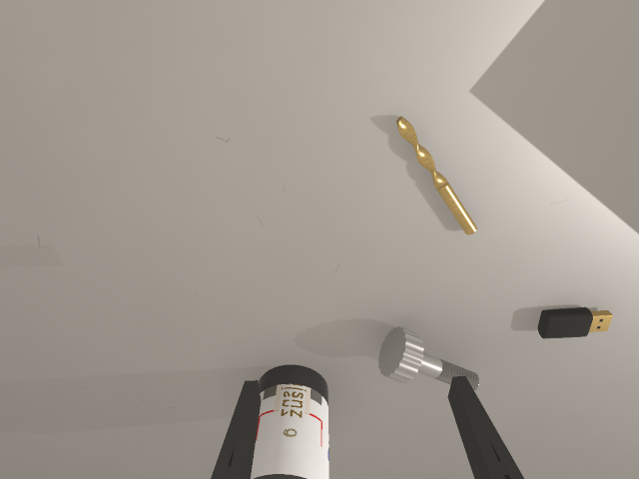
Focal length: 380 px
- Estimate how far from the lens the bolt at pixel (409, 357) is. Report lengths in mm.
= 204
- For this image, determine the depth of the bottle at pixel (292, 425). Report lengths in mm.
= 206
- Between the spot at (506, 81) and the plug at pixel (572, 322), what's closest to the camera?
= spot at (506, 81)
- Determine whether the spot at (638, 102) is positioned at a distance of less than 91 mm from the camera.
= no
- How far away does the spot at (359, 110) sit from the point where this was shot? Report lengths in mm.
= 166
- Looking at this photo, what's the depth of the spot at (528, 316)? Report lengths in mm.
= 221
